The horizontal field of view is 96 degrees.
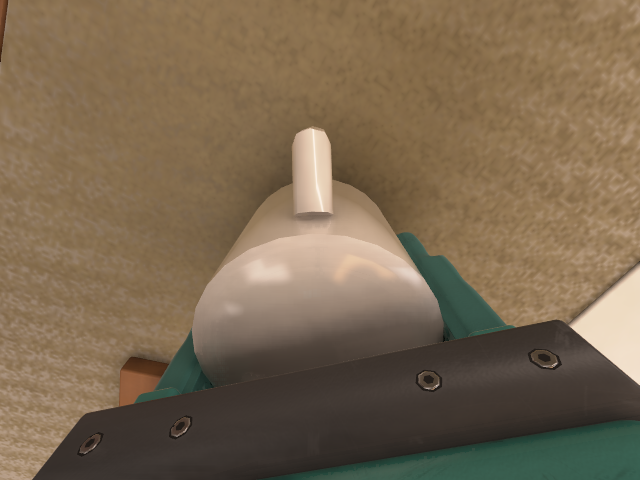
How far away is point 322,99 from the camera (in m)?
0.148

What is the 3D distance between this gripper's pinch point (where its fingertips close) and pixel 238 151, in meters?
0.079

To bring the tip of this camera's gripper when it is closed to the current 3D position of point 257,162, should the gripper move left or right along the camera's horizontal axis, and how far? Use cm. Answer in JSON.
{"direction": "left", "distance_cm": 3.6}

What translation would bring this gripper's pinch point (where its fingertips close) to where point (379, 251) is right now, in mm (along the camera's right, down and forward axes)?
(14, -12, -78)

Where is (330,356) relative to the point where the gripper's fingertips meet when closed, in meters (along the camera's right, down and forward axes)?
(0.002, 0.019, -0.067)

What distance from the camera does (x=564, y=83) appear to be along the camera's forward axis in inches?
5.75

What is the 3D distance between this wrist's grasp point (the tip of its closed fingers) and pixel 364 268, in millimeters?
80

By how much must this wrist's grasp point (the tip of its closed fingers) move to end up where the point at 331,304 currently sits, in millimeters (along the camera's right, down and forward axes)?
(2, 2, -74)

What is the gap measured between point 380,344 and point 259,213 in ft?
0.216

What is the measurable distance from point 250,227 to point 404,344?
0.062 metres

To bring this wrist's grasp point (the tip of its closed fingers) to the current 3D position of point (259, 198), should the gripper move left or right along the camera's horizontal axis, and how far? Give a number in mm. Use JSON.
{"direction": "left", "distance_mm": 37}

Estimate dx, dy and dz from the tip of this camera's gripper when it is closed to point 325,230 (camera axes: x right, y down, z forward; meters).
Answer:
(0.000, -0.018, -0.076)

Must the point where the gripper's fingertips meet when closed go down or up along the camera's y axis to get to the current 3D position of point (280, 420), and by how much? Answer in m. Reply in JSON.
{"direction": "down", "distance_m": 0.019}

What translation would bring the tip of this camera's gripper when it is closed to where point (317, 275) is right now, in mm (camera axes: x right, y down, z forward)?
(-2, -6, -78)

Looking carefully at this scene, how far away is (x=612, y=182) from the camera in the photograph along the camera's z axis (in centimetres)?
16.6

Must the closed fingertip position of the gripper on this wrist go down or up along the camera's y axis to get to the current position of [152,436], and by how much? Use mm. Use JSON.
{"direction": "down", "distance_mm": 25}

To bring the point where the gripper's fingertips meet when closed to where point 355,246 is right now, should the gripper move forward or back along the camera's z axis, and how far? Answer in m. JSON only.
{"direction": "back", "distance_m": 0.079}

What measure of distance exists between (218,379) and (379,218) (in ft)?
0.249

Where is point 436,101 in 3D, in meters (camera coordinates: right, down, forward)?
(0.060, -0.072, 0.149)

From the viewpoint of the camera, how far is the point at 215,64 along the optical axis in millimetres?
142
